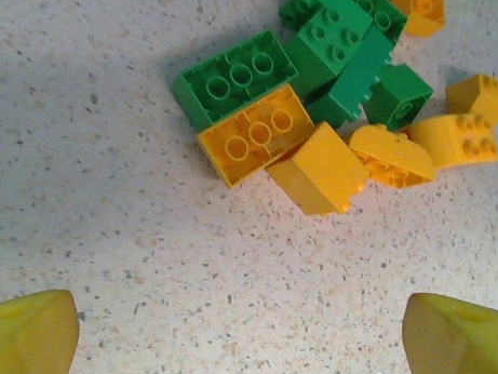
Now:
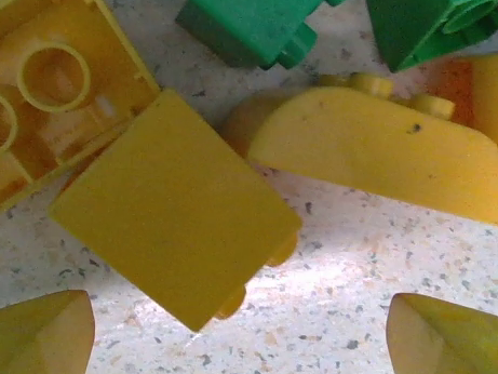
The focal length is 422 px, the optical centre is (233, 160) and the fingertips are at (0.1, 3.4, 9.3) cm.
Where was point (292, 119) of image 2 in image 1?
[360, 134]
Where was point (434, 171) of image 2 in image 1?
[406, 156]
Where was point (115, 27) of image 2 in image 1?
[301, 106]
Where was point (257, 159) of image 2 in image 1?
[352, 147]
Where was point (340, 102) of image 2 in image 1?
[374, 130]
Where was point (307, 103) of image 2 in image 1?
[364, 129]
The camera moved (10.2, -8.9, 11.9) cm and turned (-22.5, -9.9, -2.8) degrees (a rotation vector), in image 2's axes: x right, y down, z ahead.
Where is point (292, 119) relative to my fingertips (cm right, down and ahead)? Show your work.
Same point in image 1: (360, 134)
Lens distortion: small
With the camera's turn undone = (360, 134) rotated by (22.5, 9.9, 2.8) degrees = (472, -46)
Parallax in x = 472 − 292 = 180 px
Pixels from centre = 472 − 233 = 239 px
Depth = (focal length × move right − pixels from centre × move ahead) / parallax = (422 × 10.2 − 239 × 11.9) / 180 = (4304.4 − 2844.1) / 180 = 1460.3 / 180 = 8.1 cm
Right of the camera = (x − centre x) × depth / focal length = (292 − 233) × 8.1 / 422 = 1.1 cm
Down from the camera = (y − centre y) × depth / focal length = (119 − 160) × 8.1 / 422 = -0.8 cm
Offset = (right, down, depth) − fingertips = (1.1, -0.8, 8.1) − (0.1, 3.4, 9.3) = (1.0, -4.2, -1.2) cm
Between the fingers? no
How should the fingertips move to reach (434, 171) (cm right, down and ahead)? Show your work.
Same point in image 1: (406, 156)
Lens distortion: small
With the camera's turn undone = (406, 156) rotated by (22.5, 9.9, 2.8) degrees = (524, -17)
Parallax in y = -17 − 171 = -188 px
Pixels from centre = -17 − 160 = -177 px
Depth = (focal length × move down − pixels from centre × move ahead) / parallax = (422 × (-8.9) − (-177) × 11.9) / (-188) = (-3755.8 − (-2106.3)) / (-188) = -1649.5 / (-188) = 8.8 cm
Right of the camera = (x − centre x) × depth / focal length = (434 − 233) × 8.8 / 422 = 4.2 cm
Down from the camera = (y − centre y) × depth / focal length = (171 − 160) × 8.8 / 422 = 0.2 cm
Offset = (right, down, depth) − fingertips = (4.2, 0.2, 8.8) − (0.1, 3.4, 9.3) = (4.1, -3.2, -0.5) cm
Between the fingers? no
